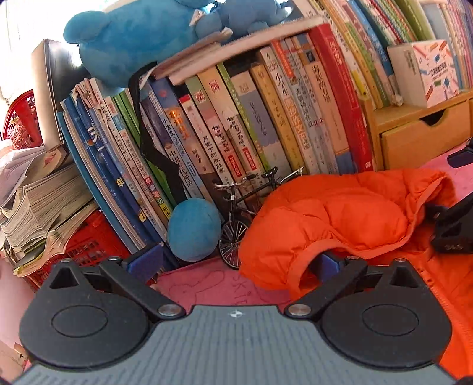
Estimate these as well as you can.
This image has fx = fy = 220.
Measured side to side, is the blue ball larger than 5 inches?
no
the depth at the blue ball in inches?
Its depth is about 10 inches.
